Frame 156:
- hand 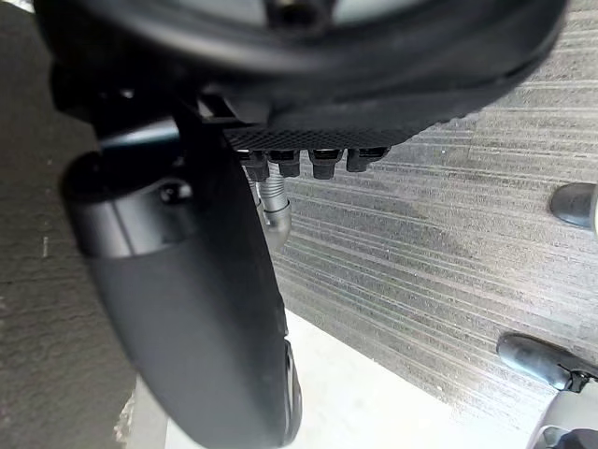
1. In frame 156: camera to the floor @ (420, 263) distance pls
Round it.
0.66 m.
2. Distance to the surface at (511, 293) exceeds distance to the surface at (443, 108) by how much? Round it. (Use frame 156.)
0.50 m.
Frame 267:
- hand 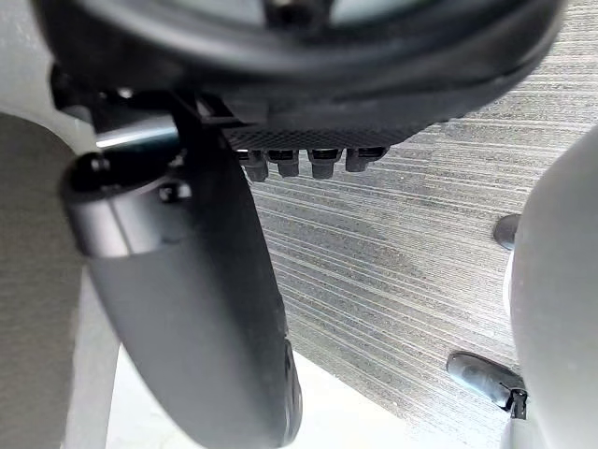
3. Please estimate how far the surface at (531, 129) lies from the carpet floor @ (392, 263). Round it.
0.37 m.
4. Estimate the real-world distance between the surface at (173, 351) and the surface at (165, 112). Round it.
0.05 m.
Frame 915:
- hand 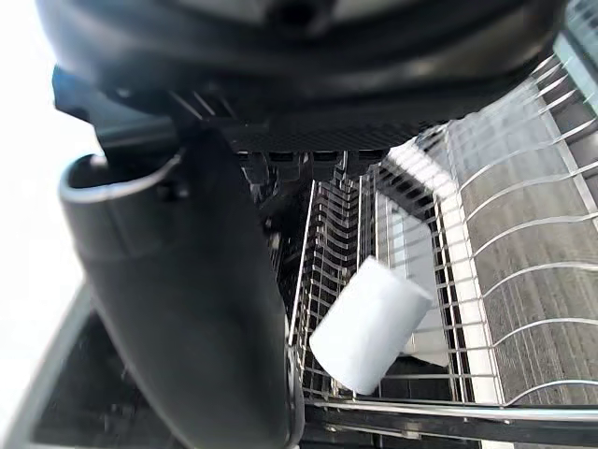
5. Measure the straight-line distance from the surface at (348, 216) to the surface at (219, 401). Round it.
0.44 m.
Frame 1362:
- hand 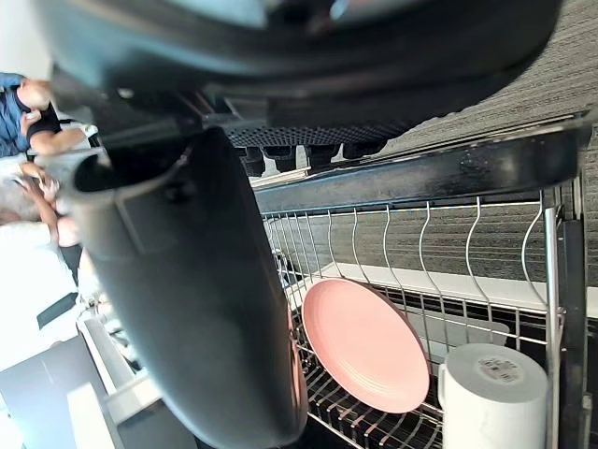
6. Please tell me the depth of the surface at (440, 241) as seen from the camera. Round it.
0.79 m.
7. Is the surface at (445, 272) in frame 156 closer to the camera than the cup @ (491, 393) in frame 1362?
Nope.
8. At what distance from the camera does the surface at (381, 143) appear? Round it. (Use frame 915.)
0.08 m.
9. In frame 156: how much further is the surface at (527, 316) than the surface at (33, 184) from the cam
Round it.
0.44 m.
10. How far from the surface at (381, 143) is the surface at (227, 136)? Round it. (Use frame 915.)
0.04 m.
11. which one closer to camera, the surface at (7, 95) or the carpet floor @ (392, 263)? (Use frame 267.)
The surface at (7, 95).
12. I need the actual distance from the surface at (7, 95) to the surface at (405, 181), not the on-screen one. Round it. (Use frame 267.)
0.66 m.
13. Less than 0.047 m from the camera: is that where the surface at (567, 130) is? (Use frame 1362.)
Nope.
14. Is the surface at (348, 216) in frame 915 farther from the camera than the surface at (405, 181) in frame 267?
Nope.
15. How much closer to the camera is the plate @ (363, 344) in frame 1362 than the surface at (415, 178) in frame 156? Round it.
0.26 m.
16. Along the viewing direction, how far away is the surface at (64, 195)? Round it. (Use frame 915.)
0.04 m.
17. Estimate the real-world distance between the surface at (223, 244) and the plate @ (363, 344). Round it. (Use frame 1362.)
0.40 m.
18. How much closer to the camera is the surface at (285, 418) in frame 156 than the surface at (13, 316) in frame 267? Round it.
0.05 m.
